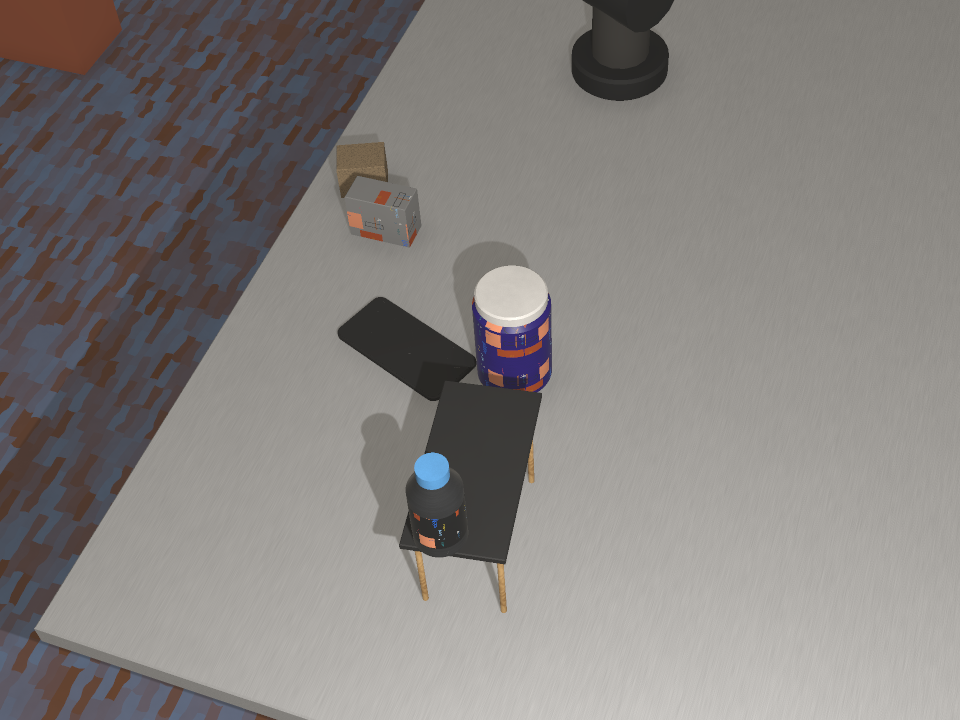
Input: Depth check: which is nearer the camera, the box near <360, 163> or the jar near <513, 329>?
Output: the jar
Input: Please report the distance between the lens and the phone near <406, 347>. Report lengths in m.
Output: 1.55 m
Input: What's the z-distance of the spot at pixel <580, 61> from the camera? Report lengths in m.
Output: 1.82 m
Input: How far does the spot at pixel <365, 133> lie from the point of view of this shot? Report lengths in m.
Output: 1.80 m
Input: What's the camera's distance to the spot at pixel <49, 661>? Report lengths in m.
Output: 2.07 m
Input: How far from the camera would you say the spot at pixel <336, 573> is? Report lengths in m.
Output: 1.38 m
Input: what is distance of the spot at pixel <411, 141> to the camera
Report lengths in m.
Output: 1.79 m
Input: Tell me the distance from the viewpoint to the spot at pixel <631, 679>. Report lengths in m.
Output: 1.29 m
